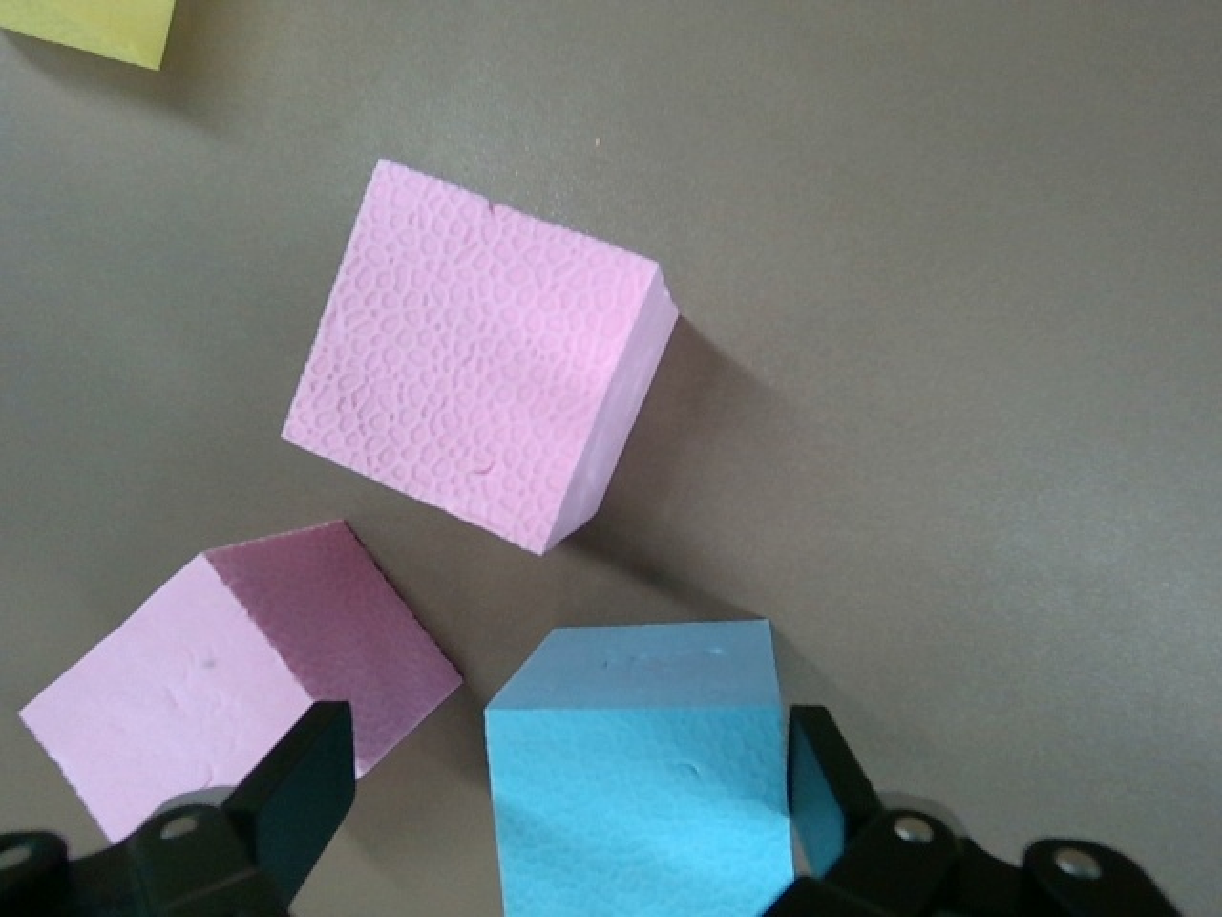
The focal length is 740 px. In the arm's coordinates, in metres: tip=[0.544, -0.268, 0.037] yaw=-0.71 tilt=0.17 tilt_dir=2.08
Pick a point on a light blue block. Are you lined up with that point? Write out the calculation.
Light blue block: at (640, 767)
Spot straight below the gripper: (570, 746)
Offset right in the picture ≈ 0.019 m
Offset up in the picture ≈ 0.006 m (measured parallel to the ground, though from here the point appears below the landing spot)
Picture right, in the arm's axes = (cos(yaw), sin(yaw)) = (cos(-0.71), sin(-0.71)) = (0.758, -0.652)
Picture up, in the arm's axes = (-sin(yaw), cos(yaw)) = (0.652, 0.758)
Move = offset right × picture right + offset up × picture up = 0.019 × (0.758, -0.652) + 0.006 × (0.652, 0.758) = (0.018, -0.008) m
Goal = tip + move = (0.544, -0.268) + (0.018, -0.008) = (0.562, -0.276) m
Length of the move = √(0.018² + (-0.008)²) = 0.01970 m
Lined up (within 0.02 m)? 0.01970 < 0.02, so yes
